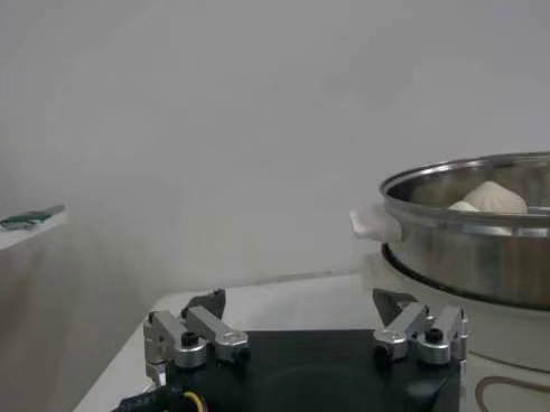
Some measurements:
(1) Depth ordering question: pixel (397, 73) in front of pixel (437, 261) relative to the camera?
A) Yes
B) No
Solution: B)
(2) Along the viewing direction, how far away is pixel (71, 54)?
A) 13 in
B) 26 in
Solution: B)
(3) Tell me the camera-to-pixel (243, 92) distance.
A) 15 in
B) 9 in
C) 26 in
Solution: C)
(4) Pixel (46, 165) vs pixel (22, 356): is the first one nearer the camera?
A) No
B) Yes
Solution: B)
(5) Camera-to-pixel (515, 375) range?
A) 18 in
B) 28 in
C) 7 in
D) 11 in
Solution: D)
